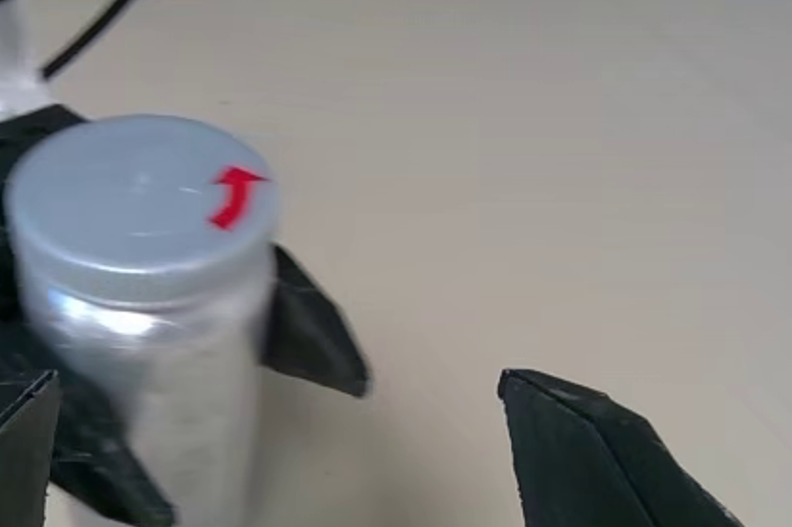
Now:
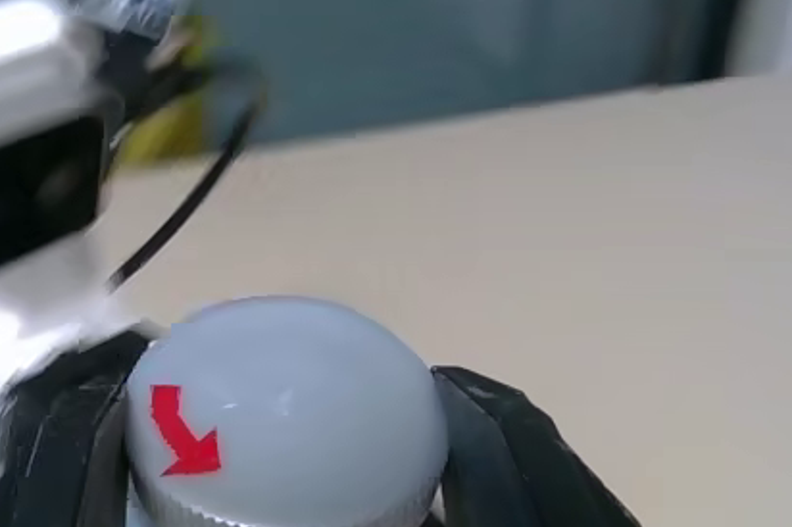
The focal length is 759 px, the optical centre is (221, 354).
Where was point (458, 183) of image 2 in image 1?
[381, 35]
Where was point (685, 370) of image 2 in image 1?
[553, 221]
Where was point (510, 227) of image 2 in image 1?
[423, 82]
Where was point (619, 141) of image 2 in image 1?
[538, 16]
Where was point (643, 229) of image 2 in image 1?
[542, 98]
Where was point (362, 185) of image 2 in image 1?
[288, 25]
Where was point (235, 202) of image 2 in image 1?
[160, 25]
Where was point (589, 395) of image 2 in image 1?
[467, 233]
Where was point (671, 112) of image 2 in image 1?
out of view
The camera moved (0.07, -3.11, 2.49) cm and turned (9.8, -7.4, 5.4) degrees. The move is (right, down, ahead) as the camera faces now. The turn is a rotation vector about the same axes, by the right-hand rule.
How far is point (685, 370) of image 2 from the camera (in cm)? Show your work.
Match in image 1: (553, 221)
Lens distortion: small
With the camera's turn undone = (553, 221) rotated by (-9.8, 7.4, -5.4) degrees = (661, 311)
Parallax in y = 311 - 370 = -59 px
Pixels from centre = 311 - 354 = -43 px
Depth = (focal length * move down - pixels from centre * move ahead) / parallax = (759 * (-3.11) - (-43) * 2.49) / (-59) = (-2360.49 - (-107.07)) / (-59) = -2253.42 / (-59) = 38.2 cm
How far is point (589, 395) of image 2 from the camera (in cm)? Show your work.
Match in image 1: (467, 233)
Lens distortion: small
With the camera's turn undone = (467, 233) rotated by (-9.8, 7.4, -5.4) degrees = (569, 333)
Parallax in y = 333 - 395 = -62 px
Pixels from centre = 333 - 354 = -21 px
Depth = (focal length * move down - pixels from centre * move ahead) / parallax = (759 * (-3.11) - (-21) * 2.49) / (-62) = (-2360.49 - (-52.29)) / (-62) = -2308.2 / (-62) = 37.2 cm
